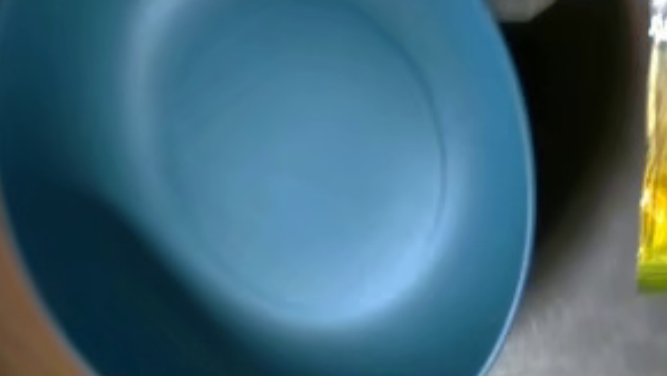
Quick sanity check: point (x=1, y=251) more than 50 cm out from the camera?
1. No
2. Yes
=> 1
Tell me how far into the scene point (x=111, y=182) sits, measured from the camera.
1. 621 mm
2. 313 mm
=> 2
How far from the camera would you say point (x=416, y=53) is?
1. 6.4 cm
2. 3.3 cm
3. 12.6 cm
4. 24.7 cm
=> 4
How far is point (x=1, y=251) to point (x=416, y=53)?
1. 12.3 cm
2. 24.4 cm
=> 2
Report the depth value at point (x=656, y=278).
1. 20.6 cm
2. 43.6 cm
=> 1
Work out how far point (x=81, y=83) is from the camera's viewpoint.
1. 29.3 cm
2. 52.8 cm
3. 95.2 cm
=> 1
